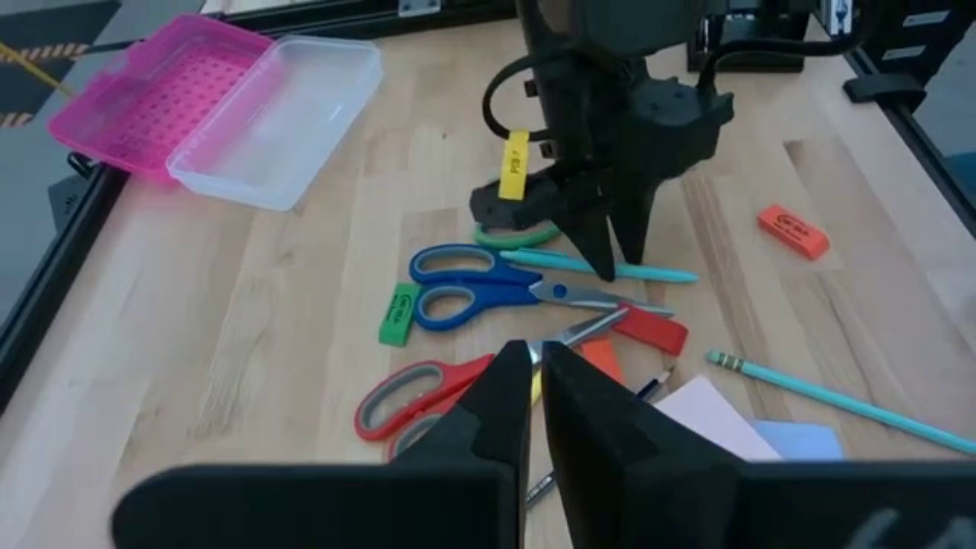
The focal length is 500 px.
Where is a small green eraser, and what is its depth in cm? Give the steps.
Location: (394, 328)
Edge pixels: (389, 345), (408, 283)
Size in pixels = sqrt((408 - 389)^2 + (345 - 283)^2) = 65 px
Actual size ≈ 5.0 cm
Distance = focal length * actual size / size in pixels = 500 * 5.0 / 65 = 38.5 cm
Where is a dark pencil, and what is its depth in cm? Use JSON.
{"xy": [543, 487], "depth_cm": 29.0}
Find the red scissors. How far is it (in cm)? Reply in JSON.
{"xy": [418, 414], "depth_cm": 32.0}
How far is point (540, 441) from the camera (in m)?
0.308
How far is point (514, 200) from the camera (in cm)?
28.0
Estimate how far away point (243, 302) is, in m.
0.398
